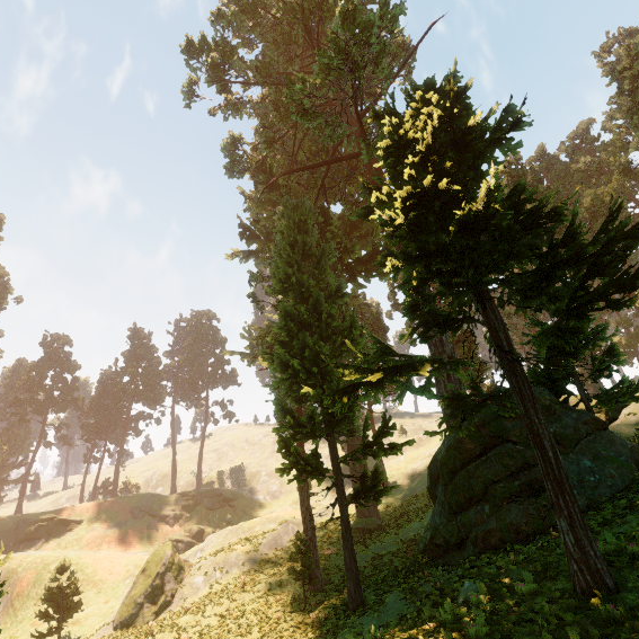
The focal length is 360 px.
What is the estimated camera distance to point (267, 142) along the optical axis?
3118 cm

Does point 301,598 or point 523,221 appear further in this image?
point 301,598

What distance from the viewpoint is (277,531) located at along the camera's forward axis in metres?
32.4

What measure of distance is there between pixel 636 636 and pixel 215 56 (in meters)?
36.3

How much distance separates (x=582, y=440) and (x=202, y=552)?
33.3 metres

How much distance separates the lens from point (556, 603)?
7939 mm

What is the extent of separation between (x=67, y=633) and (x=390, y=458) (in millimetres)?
40878

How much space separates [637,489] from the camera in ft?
41.0

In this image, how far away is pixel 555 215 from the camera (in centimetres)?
1175

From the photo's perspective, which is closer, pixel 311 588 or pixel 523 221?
pixel 523 221

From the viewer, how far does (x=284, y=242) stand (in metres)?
23.9

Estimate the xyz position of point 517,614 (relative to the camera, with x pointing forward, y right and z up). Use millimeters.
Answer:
(8036, 4456, -6656)

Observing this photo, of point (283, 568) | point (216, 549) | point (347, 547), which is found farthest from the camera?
point (216, 549)

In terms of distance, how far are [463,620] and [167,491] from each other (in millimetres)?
72887

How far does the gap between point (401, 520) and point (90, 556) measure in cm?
3475

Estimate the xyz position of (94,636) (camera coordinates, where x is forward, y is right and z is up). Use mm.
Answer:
(25962, -17064, -23972)

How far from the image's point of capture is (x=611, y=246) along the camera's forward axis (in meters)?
9.05

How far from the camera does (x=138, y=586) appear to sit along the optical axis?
26.9 metres

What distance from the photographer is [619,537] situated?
9.86m

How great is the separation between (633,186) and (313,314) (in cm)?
5369

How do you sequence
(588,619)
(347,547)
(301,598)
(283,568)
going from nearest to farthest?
(588,619)
(347,547)
(301,598)
(283,568)

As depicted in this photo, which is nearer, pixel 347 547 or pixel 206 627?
pixel 347 547

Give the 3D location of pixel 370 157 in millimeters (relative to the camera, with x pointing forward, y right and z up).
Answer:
(22264, 3034, 9777)
